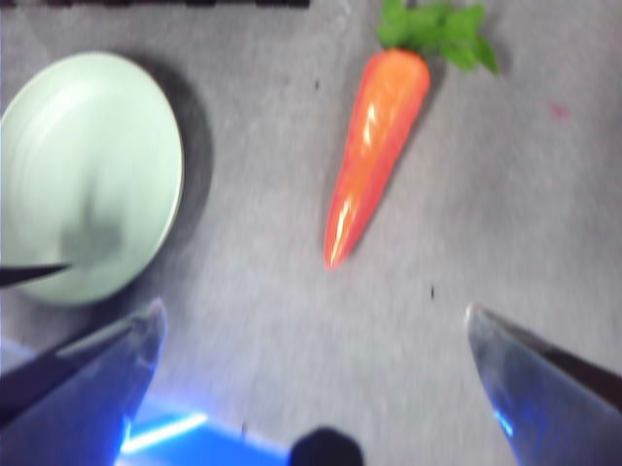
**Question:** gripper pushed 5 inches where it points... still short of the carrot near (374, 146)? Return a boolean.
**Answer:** true

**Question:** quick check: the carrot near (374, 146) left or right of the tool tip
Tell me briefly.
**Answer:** Easy: right.

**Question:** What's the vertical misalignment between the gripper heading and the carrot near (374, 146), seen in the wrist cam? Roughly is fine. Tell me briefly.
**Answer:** Looks like 1 inch up.

